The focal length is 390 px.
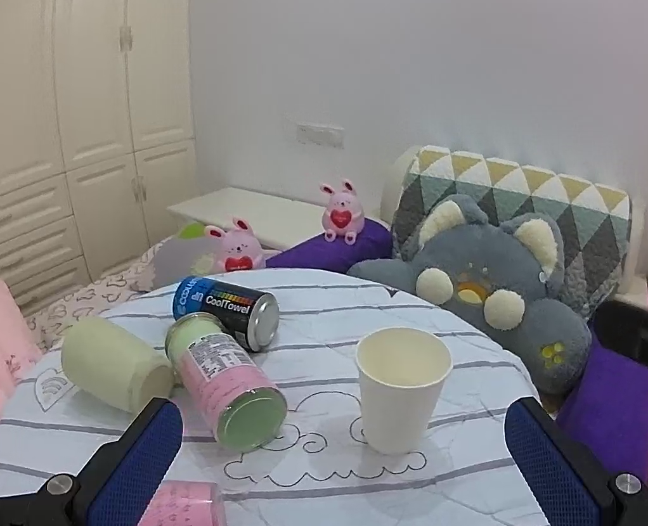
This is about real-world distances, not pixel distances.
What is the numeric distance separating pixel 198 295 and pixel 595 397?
0.616 m

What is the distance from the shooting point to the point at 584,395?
52.6 cm

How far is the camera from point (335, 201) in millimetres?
1038

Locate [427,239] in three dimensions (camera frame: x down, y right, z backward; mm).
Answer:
(-61, 265, -980)

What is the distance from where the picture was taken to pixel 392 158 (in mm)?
1350

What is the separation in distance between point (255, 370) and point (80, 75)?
1.900m

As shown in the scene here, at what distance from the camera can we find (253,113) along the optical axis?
1.726 metres

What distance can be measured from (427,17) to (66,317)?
1633 mm

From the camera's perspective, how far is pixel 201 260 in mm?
1267

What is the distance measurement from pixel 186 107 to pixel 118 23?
64.8cm

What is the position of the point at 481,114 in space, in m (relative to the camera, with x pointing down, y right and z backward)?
(-0.466, 0.478, -1.078)

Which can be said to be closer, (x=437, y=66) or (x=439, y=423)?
(x=439, y=423)

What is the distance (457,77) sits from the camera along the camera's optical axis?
1.081 m

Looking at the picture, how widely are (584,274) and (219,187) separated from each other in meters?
1.821

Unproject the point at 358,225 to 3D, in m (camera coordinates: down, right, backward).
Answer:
(-0.102, 0.093, -1.055)

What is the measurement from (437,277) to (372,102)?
748mm

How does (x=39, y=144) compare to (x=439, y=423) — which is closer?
(x=439, y=423)

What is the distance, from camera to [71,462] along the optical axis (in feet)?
0.855

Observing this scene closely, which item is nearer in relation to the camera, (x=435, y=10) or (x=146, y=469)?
(x=146, y=469)

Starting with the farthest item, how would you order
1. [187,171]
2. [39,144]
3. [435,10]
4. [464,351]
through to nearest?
[187,171] → [39,144] → [435,10] → [464,351]

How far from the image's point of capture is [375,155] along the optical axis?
139.3cm

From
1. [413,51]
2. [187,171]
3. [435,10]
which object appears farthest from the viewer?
[187,171]

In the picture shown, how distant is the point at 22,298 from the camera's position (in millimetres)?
1500
